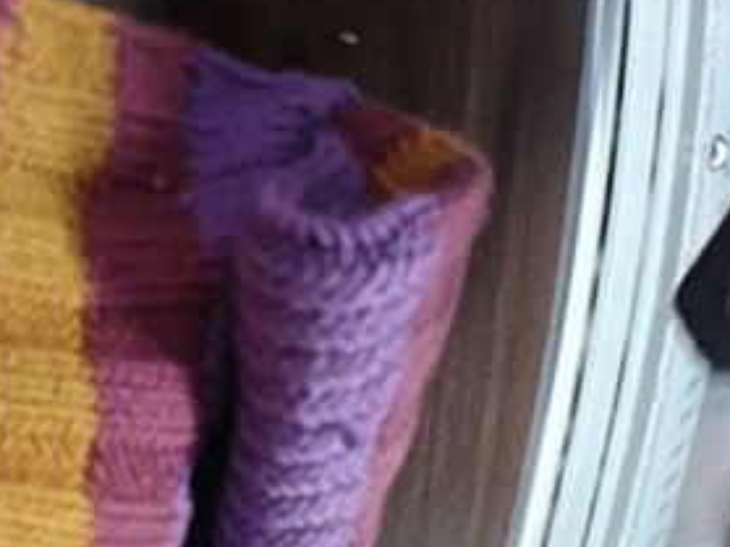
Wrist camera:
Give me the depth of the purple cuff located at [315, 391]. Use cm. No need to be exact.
7 centimetres

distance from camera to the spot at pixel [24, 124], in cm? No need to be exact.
7 centimetres

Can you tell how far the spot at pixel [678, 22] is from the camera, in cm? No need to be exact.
20 centimetres

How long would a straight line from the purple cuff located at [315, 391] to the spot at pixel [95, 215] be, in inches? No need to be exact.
1 inch

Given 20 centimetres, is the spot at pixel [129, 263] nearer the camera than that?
yes

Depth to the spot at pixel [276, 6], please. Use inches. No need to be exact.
4 inches

